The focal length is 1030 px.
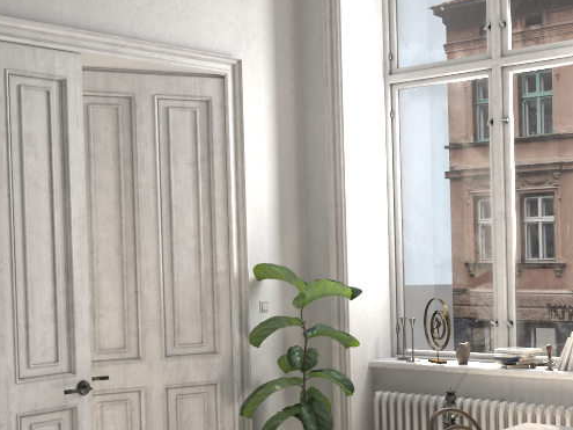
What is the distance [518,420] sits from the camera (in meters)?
6.00

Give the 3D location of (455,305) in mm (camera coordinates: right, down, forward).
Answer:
(1132, 604, 6806)

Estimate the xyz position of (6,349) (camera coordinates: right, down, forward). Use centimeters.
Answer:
(-143, 69, 531)

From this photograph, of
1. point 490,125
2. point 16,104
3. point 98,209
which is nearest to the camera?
point 16,104

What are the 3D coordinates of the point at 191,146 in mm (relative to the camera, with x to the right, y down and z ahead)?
(-587, -422, 6460)

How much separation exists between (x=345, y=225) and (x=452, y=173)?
796mm

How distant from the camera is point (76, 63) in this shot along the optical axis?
5736 millimetres

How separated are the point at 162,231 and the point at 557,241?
244cm

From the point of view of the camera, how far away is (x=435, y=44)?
694 centimetres

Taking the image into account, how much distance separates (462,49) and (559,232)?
1402 mm

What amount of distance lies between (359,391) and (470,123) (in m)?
1.92

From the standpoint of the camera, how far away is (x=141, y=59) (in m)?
6.03

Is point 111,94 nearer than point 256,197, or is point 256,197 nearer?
point 111,94

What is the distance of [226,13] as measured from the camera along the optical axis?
6572 millimetres

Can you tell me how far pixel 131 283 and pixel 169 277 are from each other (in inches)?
9.5

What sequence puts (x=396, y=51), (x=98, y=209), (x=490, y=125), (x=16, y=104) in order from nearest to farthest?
(x=16, y=104) < (x=98, y=209) < (x=490, y=125) < (x=396, y=51)

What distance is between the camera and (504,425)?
6.09m

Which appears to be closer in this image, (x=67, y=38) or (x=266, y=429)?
(x=67, y=38)

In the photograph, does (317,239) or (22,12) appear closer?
(22,12)

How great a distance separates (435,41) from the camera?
6.94m

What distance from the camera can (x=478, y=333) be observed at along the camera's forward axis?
263 inches

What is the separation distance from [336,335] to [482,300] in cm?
100

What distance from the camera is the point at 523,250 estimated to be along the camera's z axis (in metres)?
6.47
